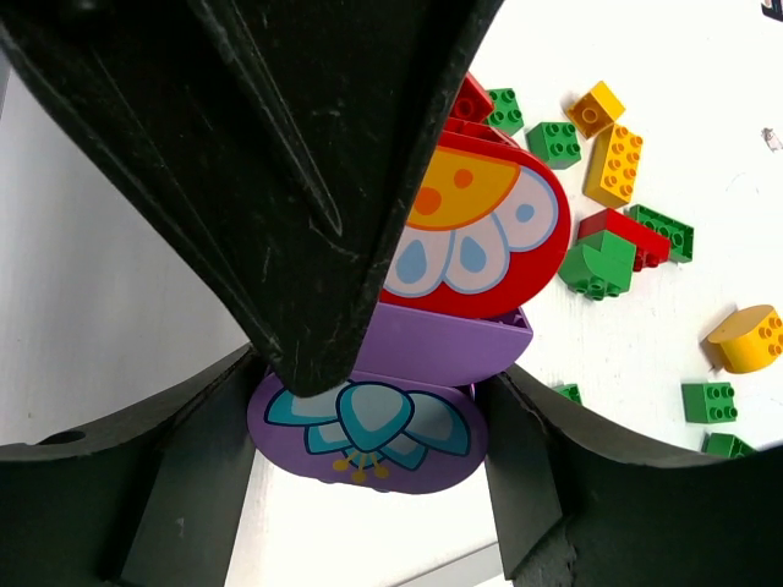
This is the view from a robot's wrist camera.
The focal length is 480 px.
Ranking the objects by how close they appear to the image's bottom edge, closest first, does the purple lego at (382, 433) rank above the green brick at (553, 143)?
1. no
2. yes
2
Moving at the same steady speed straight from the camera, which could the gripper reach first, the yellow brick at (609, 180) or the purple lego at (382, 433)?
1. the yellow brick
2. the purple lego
2
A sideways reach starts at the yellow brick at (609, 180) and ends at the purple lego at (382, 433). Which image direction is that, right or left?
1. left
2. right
1
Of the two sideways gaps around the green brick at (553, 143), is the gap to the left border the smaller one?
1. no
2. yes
1
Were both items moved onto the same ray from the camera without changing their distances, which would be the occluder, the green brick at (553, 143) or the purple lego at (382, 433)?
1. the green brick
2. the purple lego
2
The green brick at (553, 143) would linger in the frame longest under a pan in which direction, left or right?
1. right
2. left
1
